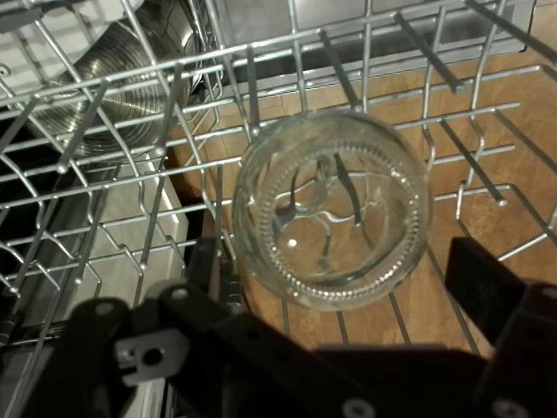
Is pixel (455, 167) nearer the camera than pixel (37, 266), or is it the reverse? Answer in JSON.
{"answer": "pixel (37, 266)"}
Which one's nearer, pixel (87, 385) or pixel (126, 123)? Answer in JSON.
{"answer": "pixel (87, 385)"}
camera to pixel (442, 392) distance pls
(in meters) Answer in JSON.
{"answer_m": 0.085}
What's the depth of pixel (407, 397) in this frame? (in meters) Answer in JSON.
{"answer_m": 0.084}
Need depth of pixel (13, 84) from the camera. (in meters) Answer in JSON.
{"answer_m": 0.280}
